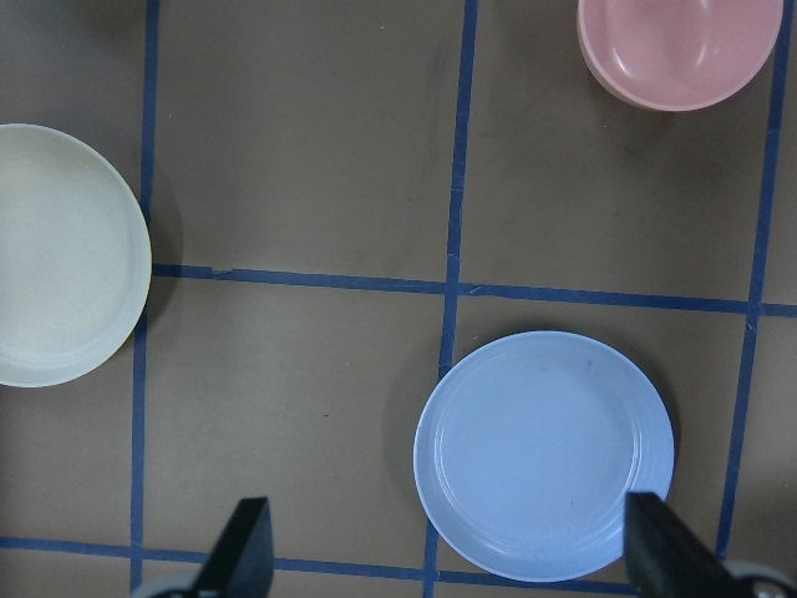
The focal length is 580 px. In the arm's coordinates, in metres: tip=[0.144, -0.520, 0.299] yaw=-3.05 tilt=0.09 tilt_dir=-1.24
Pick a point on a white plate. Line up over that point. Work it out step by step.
White plate: at (543, 426)
Spot straight below the gripper: (425, 359)
Offset right in the picture ≈ 0.093 m
Offset up in the picture ≈ -0.057 m
Picture right, in the arm's axes = (cos(yaw), sin(yaw)) = (cos(-3.05), sin(-3.05)) = (-0.996, -0.091)
Picture up, in the arm's axes = (-sin(yaw), cos(yaw)) = (0.091, -0.996)
Move = offset right * picture right + offset up * picture up = 0.093 * (-0.996, -0.091) + (-0.057) * (0.091, -0.996) = (-0.098, 0.048) m
Goal = tip + move = (0.144, -0.520) + (-0.098, 0.048) = (0.046, -0.472) m
Length of the move = sqrt((-0.098)^2 + 0.048^2) = 0.109 m
Lined up already (within 0.02 m)? 0.109 >= 0.02, so no
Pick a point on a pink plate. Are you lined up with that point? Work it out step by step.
Pink plate: at (665, 55)
Spot straight below the gripper: (425, 359)
Offset right in the picture ≈ 0.186 m
Offset up in the picture ≈ 0.229 m
Picture right, in the arm's axes = (cos(yaw), sin(yaw)) = (cos(-3.05), sin(-3.05)) = (-0.996, -0.091)
Picture up, in the arm's axes = (-sin(yaw), cos(yaw)) = (0.091, -0.996)
Move = offset right * picture right + offset up * picture up = 0.186 * (-0.996, -0.091) + 0.229 * (0.091, -0.996) = (-0.164, -0.245) m
Goal = tip + move = (0.144, -0.520) + (-0.164, -0.245) = (-0.020, -0.765) m
Length of the move = sqrt((-0.164)^2 + (-0.245)^2) = 0.295 m
Lined up (within 0.02 m)? 0.295 >= 0.02, so no
